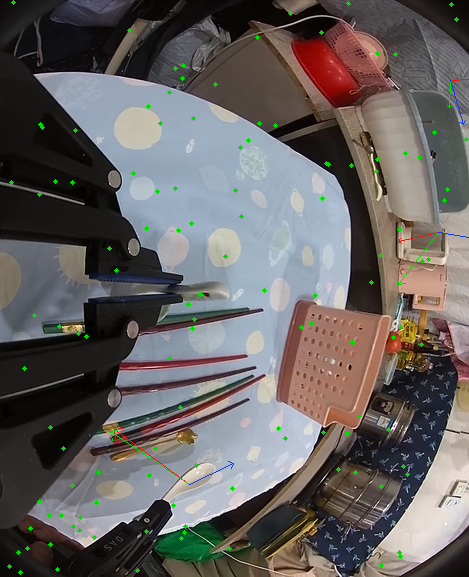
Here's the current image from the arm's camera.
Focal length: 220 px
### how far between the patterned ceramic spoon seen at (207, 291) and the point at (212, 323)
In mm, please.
~129 mm

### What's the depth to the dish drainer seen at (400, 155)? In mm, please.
~370 mm

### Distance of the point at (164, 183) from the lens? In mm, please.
~199 mm

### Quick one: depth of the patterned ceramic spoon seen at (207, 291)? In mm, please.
~134 mm

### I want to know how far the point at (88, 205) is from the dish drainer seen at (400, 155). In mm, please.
~646 mm

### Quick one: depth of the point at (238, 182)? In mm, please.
~257 mm

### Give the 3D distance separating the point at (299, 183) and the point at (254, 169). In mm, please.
~101 mm

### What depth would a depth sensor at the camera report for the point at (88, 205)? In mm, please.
~60 mm

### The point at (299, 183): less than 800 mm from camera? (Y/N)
Y

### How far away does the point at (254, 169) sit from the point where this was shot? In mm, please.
~271 mm

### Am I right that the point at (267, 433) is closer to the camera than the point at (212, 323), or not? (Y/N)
N

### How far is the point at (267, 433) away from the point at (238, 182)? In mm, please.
~419 mm

